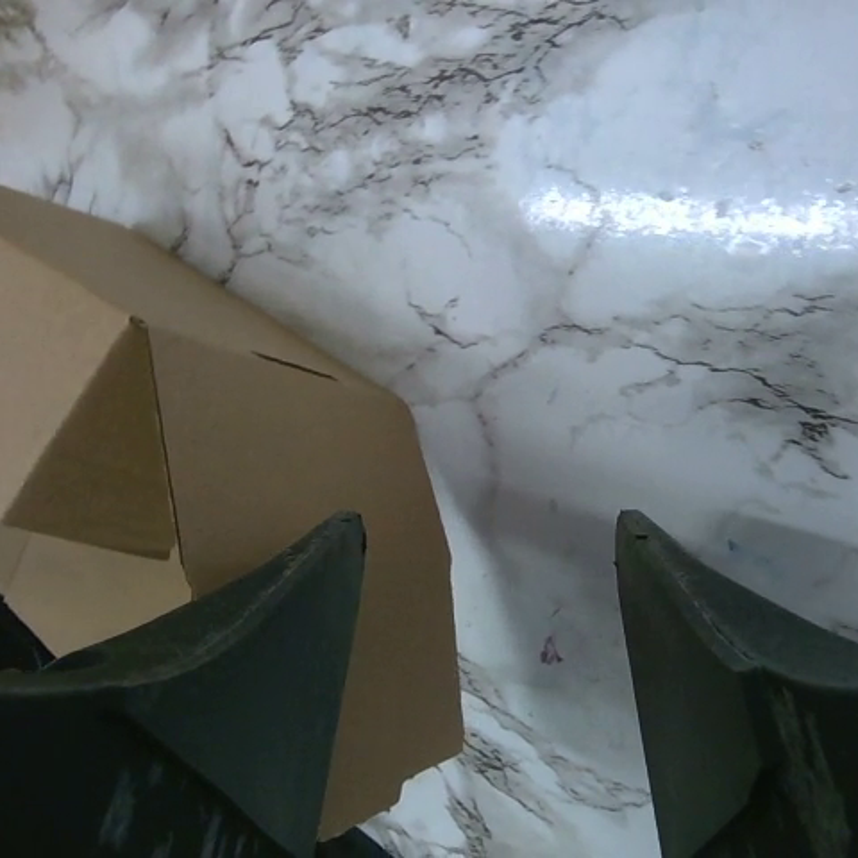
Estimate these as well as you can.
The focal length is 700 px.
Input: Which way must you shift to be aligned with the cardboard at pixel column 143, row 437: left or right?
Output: The cardboard at pixel column 143, row 437? left.
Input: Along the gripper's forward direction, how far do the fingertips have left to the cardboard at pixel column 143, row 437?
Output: Approx. 0.5 inches.
